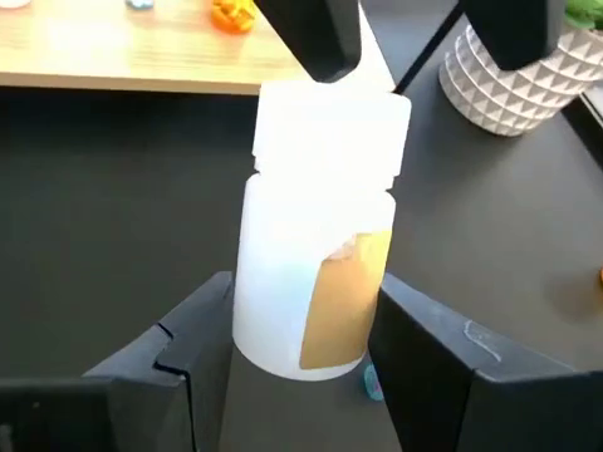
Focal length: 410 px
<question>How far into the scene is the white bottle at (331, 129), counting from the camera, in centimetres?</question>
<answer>The white bottle at (331, 129) appears at a camera distance of 7.5 cm.</answer>
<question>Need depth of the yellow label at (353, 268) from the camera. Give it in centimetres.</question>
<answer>From the viewpoint of this photo, the yellow label at (353, 268) is 8.2 cm away.</answer>
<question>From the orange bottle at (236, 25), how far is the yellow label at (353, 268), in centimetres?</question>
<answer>The orange bottle at (236, 25) and the yellow label at (353, 268) sit about 30.4 cm from each other.</answer>
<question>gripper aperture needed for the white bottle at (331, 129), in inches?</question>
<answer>The real width of the white bottle at (331, 129) is roughly 1.2 in.</answer>
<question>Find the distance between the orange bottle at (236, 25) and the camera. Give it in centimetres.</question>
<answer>From the viewpoint of this photo, the orange bottle at (236, 25) is 33.0 cm away.</answer>
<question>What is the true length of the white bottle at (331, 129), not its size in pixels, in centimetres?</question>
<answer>The length of the white bottle at (331, 129) is about 6.1 cm.</answer>
